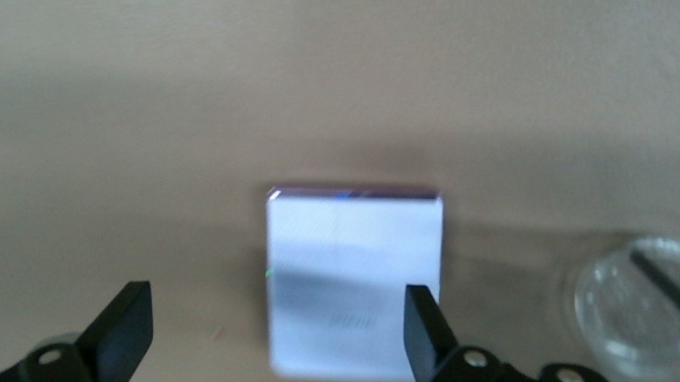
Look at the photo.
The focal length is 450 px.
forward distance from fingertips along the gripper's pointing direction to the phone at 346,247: 1 in
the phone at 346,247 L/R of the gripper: right
